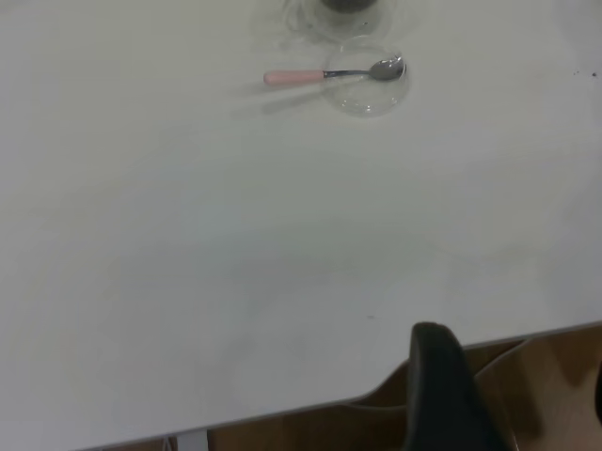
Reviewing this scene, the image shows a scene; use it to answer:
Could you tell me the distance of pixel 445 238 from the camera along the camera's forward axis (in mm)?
503

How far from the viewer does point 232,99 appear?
568 mm

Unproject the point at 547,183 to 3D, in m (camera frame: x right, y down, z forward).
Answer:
(0.217, -0.044, 0.524)

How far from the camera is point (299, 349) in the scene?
464 mm

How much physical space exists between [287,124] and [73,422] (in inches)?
12.44

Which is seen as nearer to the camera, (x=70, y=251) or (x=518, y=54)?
(x=70, y=251)

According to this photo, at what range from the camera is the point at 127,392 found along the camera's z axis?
17.82 inches

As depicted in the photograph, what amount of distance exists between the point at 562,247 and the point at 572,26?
25.4 centimetres

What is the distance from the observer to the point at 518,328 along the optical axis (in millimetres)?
469

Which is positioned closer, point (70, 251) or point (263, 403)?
point (263, 403)

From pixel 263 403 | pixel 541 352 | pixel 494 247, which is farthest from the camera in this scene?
pixel 541 352

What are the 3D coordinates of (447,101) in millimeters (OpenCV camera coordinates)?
(136, -127, 563)

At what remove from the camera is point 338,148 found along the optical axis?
0.543 metres

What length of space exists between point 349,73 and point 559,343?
964 millimetres

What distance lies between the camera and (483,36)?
596 mm

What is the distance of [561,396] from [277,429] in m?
0.604

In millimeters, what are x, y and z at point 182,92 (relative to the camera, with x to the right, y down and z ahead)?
(-124, -139, 572)

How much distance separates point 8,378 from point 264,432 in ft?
2.629

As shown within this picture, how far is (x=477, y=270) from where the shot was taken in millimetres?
490

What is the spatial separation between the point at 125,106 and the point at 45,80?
0.294 ft

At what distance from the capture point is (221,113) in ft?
1.842

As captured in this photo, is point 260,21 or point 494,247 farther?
point 260,21

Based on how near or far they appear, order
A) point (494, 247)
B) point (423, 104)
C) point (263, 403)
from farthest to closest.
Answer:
point (423, 104) → point (494, 247) → point (263, 403)
